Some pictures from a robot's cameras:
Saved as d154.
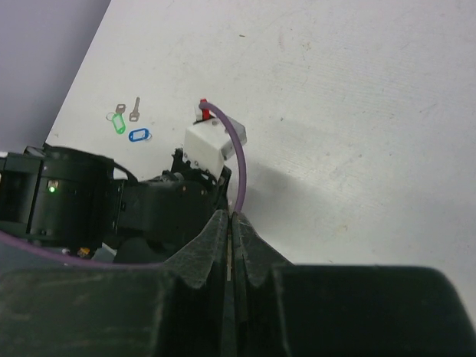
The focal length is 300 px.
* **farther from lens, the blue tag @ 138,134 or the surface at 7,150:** surface at 7,150
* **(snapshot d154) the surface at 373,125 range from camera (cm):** 42.2
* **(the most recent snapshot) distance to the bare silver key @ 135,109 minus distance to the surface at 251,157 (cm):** 12.3
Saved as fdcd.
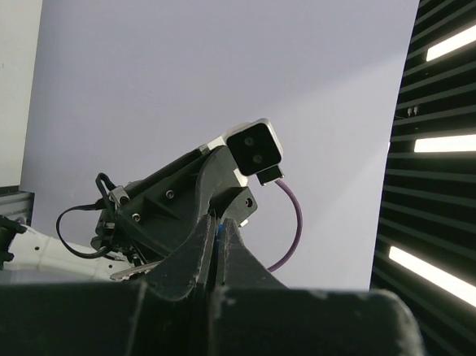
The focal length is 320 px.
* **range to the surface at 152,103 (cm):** 80.9
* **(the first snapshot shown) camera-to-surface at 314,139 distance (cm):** 45.1
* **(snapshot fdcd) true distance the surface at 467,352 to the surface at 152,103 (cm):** 215.6
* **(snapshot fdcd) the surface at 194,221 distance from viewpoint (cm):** 19.3
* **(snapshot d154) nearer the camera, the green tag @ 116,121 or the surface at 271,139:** surface at 271,139
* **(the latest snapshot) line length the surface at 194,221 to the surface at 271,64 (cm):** 71.8
